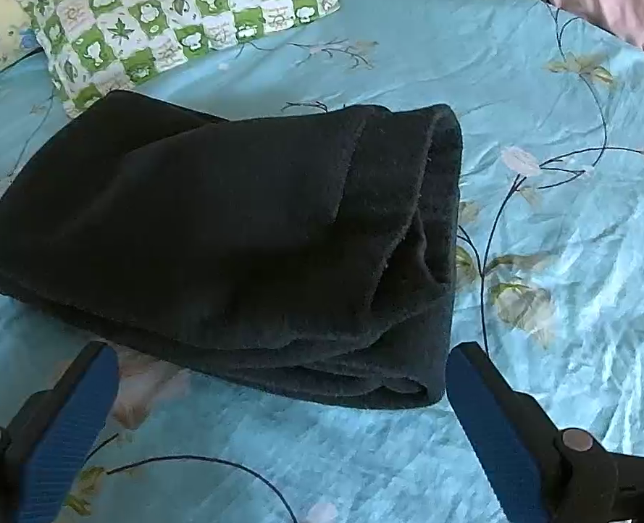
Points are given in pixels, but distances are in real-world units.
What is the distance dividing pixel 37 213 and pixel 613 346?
310 mm

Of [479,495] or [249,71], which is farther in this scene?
[249,71]

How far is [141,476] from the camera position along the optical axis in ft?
0.54

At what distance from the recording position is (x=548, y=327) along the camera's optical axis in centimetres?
20.4

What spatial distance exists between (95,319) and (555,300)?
9.12 inches

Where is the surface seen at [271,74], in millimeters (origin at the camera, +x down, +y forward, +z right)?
(-177, 395, -46)

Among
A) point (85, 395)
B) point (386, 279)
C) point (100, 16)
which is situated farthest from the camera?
point (100, 16)

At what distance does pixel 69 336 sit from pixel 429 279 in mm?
186

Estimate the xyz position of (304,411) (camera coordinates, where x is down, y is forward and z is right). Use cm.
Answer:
(6.6, 18.9, -0.7)

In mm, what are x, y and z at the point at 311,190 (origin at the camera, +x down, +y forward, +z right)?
(-28, 177, -4)

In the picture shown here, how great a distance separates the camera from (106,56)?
1.278 feet

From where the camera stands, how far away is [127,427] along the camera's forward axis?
7.08 inches

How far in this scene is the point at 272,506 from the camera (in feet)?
0.52

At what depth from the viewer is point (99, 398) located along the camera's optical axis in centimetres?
9.7

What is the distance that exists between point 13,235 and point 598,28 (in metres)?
0.53

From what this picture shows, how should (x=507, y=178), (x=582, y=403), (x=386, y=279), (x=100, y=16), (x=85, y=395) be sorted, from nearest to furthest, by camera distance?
(x=85, y=395) → (x=386, y=279) → (x=582, y=403) → (x=507, y=178) → (x=100, y=16)

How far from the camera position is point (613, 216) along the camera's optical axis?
25.0cm

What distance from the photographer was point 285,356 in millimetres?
164

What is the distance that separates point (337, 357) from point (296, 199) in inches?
2.52

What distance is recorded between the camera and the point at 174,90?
1.278 ft

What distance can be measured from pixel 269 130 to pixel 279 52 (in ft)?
0.95

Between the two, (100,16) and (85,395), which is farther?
(100,16)

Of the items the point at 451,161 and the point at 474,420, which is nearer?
the point at 474,420
